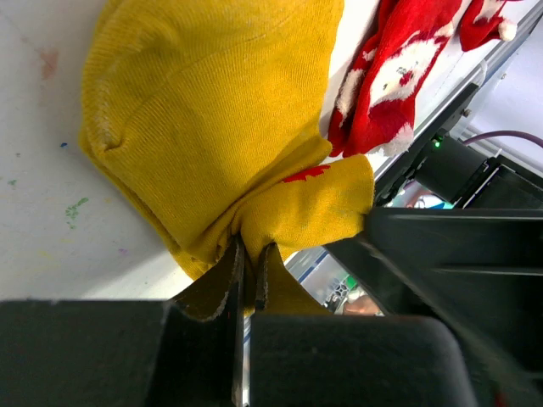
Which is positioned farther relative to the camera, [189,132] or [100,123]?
[189,132]

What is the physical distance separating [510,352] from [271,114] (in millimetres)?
129

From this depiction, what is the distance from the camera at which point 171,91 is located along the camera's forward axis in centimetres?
8.3

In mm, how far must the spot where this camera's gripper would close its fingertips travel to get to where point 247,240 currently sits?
19

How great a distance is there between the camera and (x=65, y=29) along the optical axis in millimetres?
60

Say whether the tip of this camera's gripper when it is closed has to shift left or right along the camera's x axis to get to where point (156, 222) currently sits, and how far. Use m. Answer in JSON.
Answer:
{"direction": "left", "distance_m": 0.032}

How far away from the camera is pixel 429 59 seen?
18.9 centimetres

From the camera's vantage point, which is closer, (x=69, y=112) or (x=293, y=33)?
(x=69, y=112)

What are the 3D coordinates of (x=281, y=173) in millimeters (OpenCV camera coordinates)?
(5, -14, 142)

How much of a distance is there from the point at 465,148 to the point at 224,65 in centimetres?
35.8

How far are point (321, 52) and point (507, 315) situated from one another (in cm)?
12.6

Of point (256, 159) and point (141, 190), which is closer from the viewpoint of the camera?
point (141, 190)

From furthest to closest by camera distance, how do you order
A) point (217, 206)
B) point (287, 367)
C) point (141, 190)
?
point (217, 206)
point (141, 190)
point (287, 367)

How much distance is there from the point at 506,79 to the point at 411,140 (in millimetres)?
506

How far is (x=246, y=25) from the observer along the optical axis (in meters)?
0.080

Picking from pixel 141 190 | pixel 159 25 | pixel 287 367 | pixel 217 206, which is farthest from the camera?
pixel 217 206

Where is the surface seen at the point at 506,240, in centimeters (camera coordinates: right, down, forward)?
(9.7, 1.4, 13.4)

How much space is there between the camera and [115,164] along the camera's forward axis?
82 millimetres

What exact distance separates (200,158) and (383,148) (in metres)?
0.133

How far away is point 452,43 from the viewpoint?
0.799ft

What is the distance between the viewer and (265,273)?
3.93 inches

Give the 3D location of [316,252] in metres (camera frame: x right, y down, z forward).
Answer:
(0.047, 0.048, 0.344)

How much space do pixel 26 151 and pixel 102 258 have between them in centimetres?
4.9

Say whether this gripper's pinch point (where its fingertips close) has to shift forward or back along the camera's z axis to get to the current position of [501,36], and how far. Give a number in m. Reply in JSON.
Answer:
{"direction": "forward", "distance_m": 0.098}

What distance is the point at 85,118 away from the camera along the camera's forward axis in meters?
0.069

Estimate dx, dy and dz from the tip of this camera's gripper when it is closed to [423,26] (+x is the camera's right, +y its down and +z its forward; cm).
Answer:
(7.6, -10.0, 0.1)

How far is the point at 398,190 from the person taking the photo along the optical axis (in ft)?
1.244
